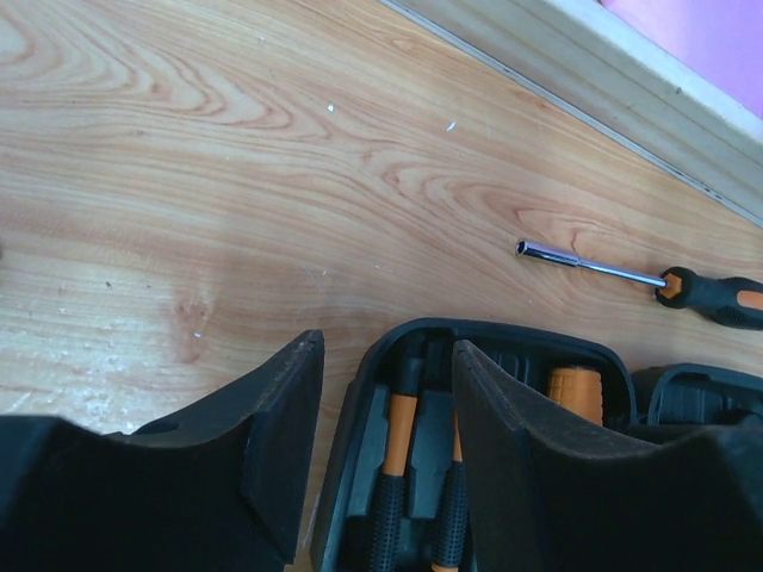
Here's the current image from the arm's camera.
If the camera were level and pointing due south, would the tool case at pixel column 647, row 399 be toward the east or west?
Answer: west
Pushing the big orange-handled screwdriver at pixel column 727, row 300 leftward: does that bring it nearer the image centre?
Answer: yes
Would the tool case at pixel column 647, row 399 be cut away before the middle if you cropped the photo bit by bit from its left side?
Answer: no
